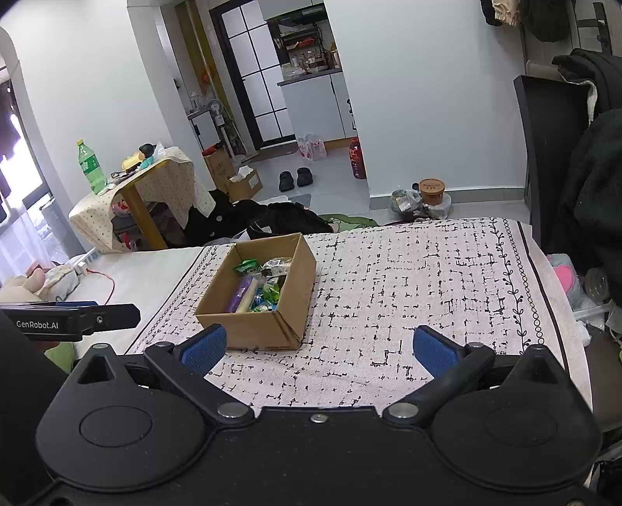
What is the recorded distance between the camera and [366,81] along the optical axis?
119.9cm

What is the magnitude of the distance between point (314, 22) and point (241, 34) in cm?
84.6

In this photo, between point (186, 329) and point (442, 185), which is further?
point (442, 185)

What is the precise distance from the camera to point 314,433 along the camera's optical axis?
50mm

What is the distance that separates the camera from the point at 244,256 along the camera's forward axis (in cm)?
59.2

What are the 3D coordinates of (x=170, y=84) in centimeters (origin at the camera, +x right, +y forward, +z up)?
(-99.4, 150.6, 115.1)

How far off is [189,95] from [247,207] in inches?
77.03

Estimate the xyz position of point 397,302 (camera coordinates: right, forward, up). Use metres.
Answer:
(0.128, 0.463, -0.076)

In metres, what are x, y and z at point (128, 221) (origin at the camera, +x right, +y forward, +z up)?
(-1.131, 1.441, 0.208)

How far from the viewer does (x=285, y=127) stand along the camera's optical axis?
3112mm

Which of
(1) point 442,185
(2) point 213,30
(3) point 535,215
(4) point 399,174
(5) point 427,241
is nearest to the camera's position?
(3) point 535,215

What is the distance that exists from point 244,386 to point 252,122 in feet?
10.877

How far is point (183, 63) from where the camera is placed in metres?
2.458

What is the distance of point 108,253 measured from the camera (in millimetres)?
1008

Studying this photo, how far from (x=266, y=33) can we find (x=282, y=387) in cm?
330.4

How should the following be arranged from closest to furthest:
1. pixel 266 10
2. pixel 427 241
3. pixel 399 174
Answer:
pixel 427 241 < pixel 399 174 < pixel 266 10

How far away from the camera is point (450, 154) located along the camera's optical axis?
1.327 meters

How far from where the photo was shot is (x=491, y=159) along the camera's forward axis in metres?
1.268

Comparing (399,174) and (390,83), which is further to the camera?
(399,174)

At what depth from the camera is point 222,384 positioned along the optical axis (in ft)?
1.345

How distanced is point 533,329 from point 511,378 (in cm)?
36.8

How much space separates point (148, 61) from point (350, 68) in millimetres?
1277

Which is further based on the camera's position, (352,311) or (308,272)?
(308,272)
